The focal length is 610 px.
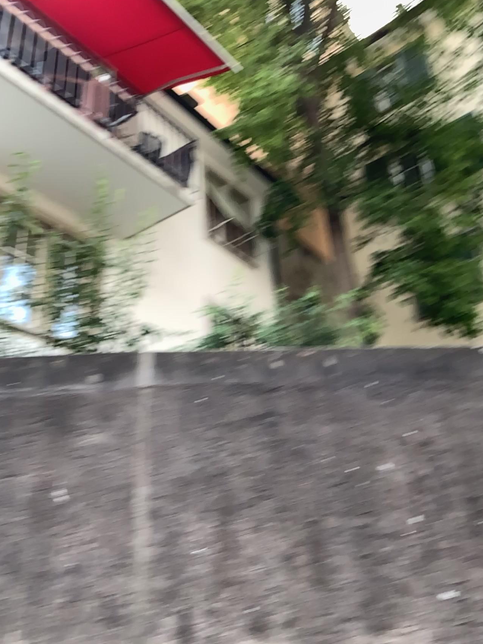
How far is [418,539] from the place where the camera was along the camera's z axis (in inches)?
83.2

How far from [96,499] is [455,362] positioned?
1.45 metres

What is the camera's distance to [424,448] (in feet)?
7.47

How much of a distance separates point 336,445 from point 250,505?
0.39m

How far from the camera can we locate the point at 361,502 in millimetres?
2157

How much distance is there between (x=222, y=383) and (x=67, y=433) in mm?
584

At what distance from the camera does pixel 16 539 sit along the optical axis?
1997 millimetres

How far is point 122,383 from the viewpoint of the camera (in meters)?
2.27

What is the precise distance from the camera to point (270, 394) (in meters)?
2.31

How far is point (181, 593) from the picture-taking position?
1.95 metres

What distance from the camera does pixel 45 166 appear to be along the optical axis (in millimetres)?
4857

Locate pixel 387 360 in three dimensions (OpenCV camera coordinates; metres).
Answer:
(0.57, 0.15, 2.42)

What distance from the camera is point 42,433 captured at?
2.16 m

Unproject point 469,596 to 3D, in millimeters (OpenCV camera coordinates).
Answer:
(750, 902, 2043)

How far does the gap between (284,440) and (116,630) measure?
826 mm

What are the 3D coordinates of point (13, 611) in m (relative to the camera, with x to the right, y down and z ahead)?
(-0.70, 0.89, 1.90)

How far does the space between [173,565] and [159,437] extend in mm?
432

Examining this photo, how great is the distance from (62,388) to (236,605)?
3.14ft
